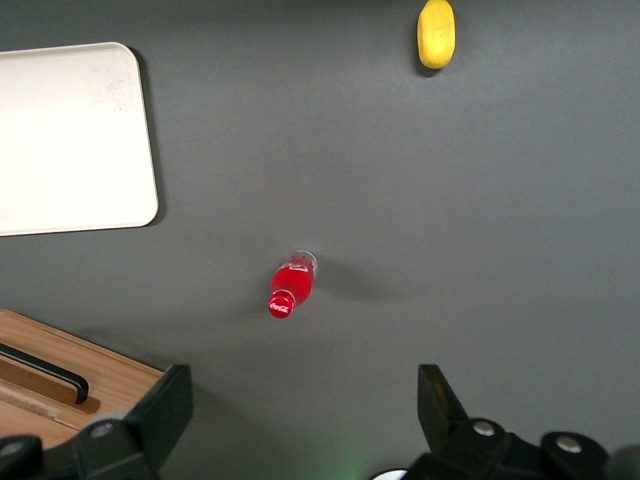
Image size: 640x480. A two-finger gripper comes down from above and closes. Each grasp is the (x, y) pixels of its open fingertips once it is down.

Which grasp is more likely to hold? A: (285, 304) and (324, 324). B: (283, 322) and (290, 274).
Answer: B

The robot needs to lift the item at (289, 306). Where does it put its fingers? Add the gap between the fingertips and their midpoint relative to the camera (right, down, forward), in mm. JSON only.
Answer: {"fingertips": [[265, 289], [305, 306]], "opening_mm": 50, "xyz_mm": [-45, 67, 446]}

